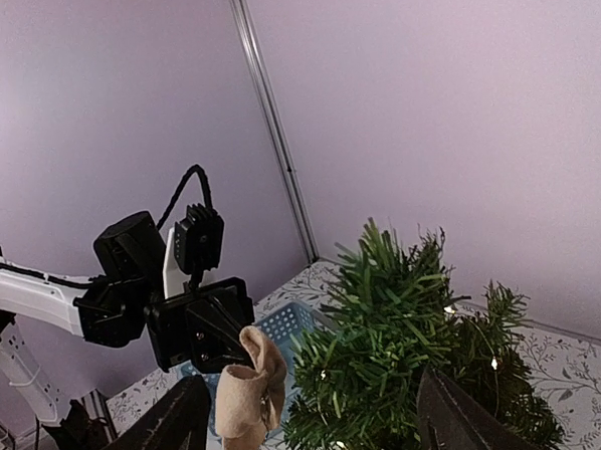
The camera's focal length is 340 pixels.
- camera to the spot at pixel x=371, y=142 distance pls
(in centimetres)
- approx. 69.1 centimetres
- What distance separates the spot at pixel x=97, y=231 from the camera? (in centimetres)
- approx. 66.2 centimetres
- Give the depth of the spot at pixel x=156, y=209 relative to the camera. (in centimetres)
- approx. 74.2 centimetres
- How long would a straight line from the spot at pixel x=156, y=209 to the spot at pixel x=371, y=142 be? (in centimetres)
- approx. 50.2 centimetres
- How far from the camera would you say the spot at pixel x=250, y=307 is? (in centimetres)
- approx. 29.0 centimetres
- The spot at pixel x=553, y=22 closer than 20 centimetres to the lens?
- nope
